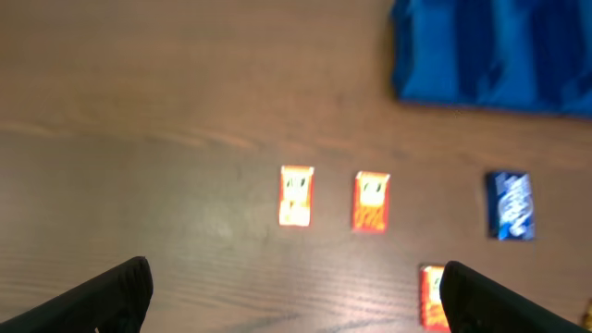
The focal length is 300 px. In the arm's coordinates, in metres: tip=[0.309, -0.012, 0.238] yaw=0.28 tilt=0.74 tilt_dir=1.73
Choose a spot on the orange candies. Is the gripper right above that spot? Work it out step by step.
Orange candies: at (296, 196)
Going straight down, the gripper lands at: (278, 256)
Offset right in the picture: about 0.017 m
Offset up in the picture: about 0.067 m
Picture right, in the arm's axes = (cos(yaw), sin(yaw)) = (cos(0.28), sin(0.28)) = (0.961, 0.276)
Picture up, in the arm's axes = (-sin(yaw), cos(yaw)) = (-0.276, 0.961)
Move = offset right * picture right + offset up * picture up = 0.017 * (0.961, 0.276) + 0.067 * (-0.276, 0.961) = (-0.002, 0.069) m
New position = tip + move = (0.309, -0.012) + (-0.002, 0.069) = (0.307, 0.057) m
Length of the move = sqrt((-0.002)^2 + 0.069^2) = 0.069 m
Lined up (within 0.02 m)? 0.069 >= 0.02, so no
